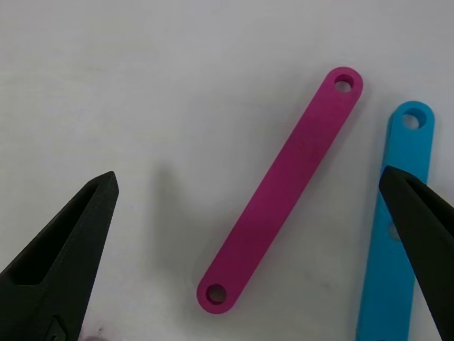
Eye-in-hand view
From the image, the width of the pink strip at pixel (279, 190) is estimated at 1.7 cm.
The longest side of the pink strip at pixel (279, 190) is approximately 12.8 cm.
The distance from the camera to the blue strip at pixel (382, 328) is 13.9 cm.
